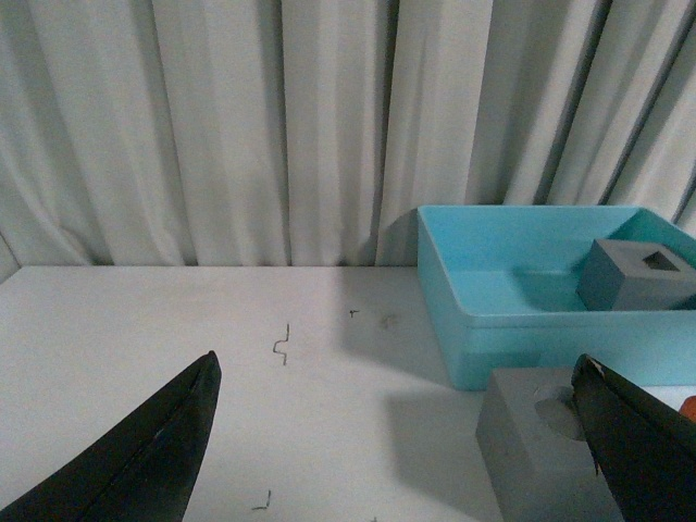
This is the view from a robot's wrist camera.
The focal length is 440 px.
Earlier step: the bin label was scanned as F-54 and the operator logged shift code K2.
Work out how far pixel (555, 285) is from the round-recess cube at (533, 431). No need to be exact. Somewhere around 35 centimeters.
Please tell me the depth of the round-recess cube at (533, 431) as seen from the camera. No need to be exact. Around 30 centimeters.
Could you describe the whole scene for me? A pale, marked tabletop stands in front of light grey curtains, with an open light-blue bin on the right holding a grey block. Another grey block with a round recess sits on the table in front of the bin, and part of something orange-red shows at the right edge. Two dark gripper fingers reach in from the lower part of the view.
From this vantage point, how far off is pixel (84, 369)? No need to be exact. 46 centimeters.
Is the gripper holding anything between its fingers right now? No, its two dark fingers are spread apart with nothing gripped between them.
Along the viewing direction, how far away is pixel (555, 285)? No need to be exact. Close to 60 centimeters.
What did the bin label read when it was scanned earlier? F-54
